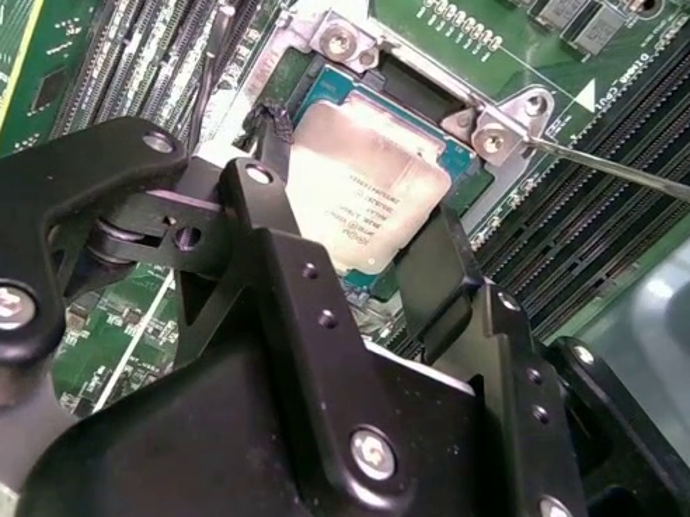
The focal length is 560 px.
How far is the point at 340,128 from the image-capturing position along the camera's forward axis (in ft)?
0.450

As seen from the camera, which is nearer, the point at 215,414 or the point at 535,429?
the point at 215,414

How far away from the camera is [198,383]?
7.0cm

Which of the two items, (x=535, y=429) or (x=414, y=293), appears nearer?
(x=535, y=429)

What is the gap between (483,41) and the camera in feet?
0.441

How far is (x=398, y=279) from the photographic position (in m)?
0.161

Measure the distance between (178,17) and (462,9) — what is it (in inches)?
2.70

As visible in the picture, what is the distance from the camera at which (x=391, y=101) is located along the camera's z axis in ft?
0.462

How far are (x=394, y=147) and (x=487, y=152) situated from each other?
25 millimetres

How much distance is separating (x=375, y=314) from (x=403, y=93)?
0.233 ft

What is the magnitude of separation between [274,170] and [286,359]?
0.055 meters

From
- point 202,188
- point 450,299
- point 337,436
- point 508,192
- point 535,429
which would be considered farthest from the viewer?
point 508,192

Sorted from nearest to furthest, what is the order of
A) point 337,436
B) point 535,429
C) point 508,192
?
point 337,436
point 535,429
point 508,192

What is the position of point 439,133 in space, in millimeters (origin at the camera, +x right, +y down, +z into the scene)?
(25, -33, 145)

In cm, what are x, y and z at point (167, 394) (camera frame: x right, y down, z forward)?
(-2.1, 1.6, 6.7)

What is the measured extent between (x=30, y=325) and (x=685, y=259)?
6.69 inches

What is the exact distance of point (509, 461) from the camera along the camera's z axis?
80mm

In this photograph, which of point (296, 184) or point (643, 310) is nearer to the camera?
point (296, 184)

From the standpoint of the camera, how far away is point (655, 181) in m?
0.106

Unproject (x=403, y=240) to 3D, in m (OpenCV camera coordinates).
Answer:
(0.016, -0.005, 0.159)

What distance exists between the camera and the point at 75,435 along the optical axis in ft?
0.199

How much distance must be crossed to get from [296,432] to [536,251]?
4.63 inches

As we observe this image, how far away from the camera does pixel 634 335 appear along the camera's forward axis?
0.552ft
